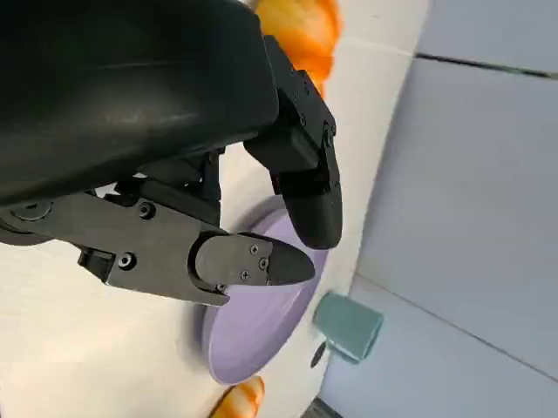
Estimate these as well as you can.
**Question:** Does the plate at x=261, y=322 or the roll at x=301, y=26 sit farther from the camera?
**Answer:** the plate

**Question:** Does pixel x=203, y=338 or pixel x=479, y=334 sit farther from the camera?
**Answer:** pixel x=479, y=334

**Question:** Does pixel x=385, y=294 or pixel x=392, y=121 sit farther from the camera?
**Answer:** pixel x=385, y=294

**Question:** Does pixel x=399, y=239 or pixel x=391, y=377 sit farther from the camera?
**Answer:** pixel x=391, y=377

